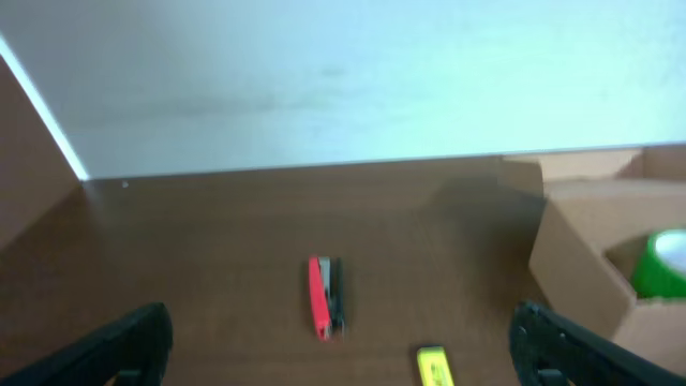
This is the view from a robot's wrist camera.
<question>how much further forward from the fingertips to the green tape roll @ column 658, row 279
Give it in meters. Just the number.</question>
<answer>0.202</answer>
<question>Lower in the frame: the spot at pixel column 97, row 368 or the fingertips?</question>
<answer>the spot at pixel column 97, row 368</answer>
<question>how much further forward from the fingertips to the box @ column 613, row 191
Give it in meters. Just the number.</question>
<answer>0.273</answer>
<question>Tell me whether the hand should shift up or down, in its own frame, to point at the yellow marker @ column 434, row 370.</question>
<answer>down</answer>
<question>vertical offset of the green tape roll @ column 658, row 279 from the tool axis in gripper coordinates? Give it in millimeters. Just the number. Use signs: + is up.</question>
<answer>-156</answer>
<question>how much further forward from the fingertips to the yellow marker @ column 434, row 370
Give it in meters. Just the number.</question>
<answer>0.140</answer>
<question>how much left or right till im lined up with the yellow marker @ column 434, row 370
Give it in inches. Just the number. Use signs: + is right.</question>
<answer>3.3</answer>
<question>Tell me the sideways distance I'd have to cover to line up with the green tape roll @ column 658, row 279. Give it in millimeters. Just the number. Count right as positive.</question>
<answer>315</answer>
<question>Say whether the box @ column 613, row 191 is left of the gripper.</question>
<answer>nope</answer>
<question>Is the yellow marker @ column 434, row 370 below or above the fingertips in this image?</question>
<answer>below</answer>
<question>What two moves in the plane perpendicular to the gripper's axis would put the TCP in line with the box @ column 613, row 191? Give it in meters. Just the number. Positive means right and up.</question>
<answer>0.299, -0.093</answer>
